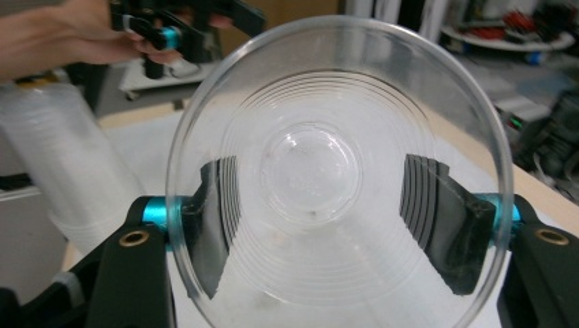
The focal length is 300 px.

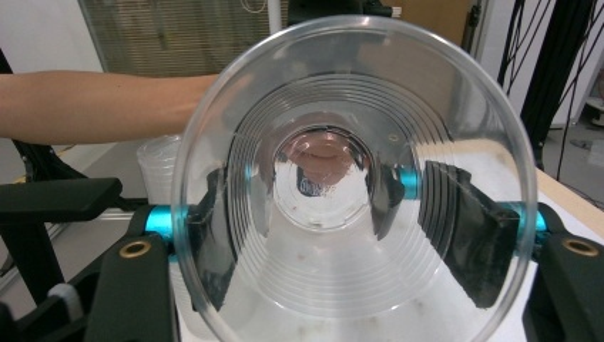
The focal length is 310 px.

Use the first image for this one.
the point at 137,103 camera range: 1.94 metres
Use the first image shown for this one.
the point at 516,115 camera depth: 1.46 metres
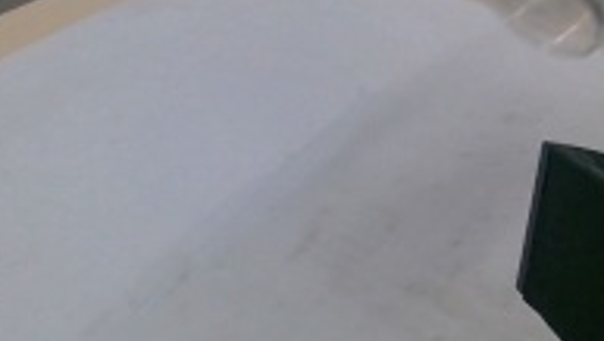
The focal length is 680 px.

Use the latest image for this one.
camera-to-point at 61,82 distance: 0.42 metres
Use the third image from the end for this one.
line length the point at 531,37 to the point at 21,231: 3.21 metres
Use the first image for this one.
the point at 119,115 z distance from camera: 0.55 metres
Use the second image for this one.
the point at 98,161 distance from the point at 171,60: 0.89 metres
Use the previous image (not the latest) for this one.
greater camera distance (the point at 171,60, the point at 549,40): the point at 171,60
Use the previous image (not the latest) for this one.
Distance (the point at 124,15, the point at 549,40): 2.33 metres
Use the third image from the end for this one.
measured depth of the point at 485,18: 2.33 metres
